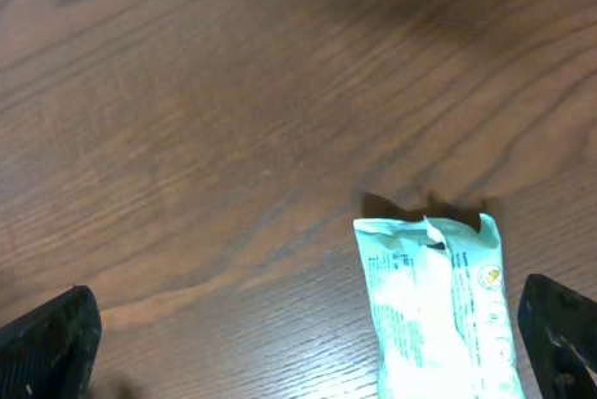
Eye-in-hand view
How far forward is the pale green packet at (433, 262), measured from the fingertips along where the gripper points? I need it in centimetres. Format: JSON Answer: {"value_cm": 10.6}
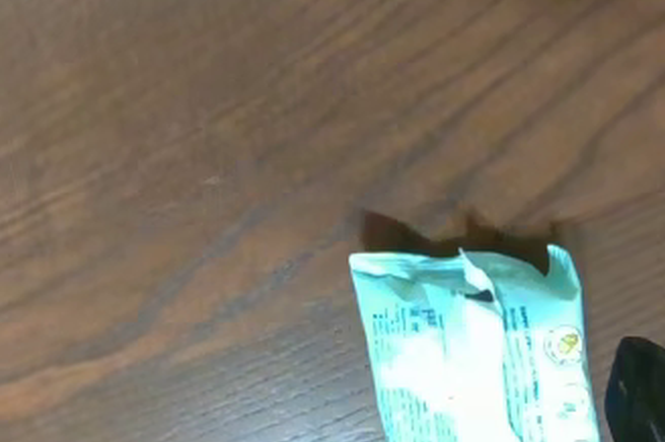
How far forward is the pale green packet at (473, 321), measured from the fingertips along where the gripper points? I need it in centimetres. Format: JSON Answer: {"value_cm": 10.6}
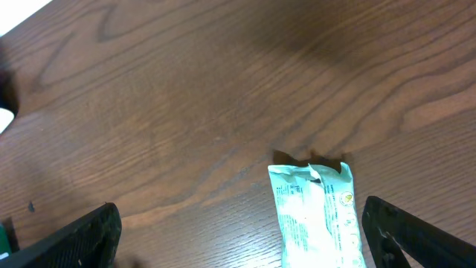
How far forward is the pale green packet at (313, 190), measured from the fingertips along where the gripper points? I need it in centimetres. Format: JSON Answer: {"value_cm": 10.6}
